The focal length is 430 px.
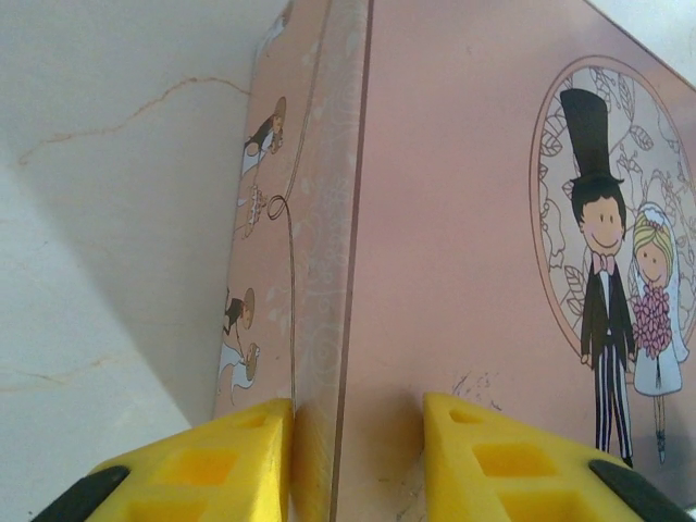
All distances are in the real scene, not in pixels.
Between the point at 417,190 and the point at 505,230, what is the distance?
0.030 meters

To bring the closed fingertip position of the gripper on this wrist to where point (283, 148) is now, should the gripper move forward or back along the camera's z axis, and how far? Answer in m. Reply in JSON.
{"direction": "forward", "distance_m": 0.023}

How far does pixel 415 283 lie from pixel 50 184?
0.387 ft

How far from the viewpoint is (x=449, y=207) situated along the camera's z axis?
3.94 inches

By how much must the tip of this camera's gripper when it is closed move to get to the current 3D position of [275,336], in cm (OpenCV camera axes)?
(-1.9, -1.6, 1.2)

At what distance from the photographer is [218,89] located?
16.4 cm

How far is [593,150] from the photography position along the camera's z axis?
0.438ft

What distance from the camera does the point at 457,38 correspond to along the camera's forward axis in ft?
0.350

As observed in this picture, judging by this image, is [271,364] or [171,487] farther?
[271,364]

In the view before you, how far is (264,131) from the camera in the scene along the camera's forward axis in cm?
13.4

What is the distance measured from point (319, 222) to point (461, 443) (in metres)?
0.051

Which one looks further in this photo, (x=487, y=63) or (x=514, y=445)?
(x=487, y=63)

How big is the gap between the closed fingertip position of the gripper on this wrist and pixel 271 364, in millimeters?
26

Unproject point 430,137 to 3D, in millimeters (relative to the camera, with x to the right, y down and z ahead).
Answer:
(19, -28, 99)

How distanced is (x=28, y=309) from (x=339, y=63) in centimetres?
11.4

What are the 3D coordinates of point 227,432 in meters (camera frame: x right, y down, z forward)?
(-0.021, 0.030, 0.074)

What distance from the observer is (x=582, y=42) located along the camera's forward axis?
136 mm

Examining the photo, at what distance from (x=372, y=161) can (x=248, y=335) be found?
6.4 centimetres

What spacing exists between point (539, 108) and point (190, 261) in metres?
0.123

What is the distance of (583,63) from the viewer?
0.443 ft

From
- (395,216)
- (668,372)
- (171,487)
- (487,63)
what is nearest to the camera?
(171,487)

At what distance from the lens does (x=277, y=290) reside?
10.8cm

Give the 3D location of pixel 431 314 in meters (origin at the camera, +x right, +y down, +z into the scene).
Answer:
(0.018, 0.012, 0.093)

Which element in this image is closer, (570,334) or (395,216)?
(395,216)

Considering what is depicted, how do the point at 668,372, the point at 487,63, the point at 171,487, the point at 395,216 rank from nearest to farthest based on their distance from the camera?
the point at 171,487
the point at 395,216
the point at 487,63
the point at 668,372

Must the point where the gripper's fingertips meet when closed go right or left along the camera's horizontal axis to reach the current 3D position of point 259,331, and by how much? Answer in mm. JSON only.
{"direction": "left", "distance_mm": 26}

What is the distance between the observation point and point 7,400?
0.121 meters
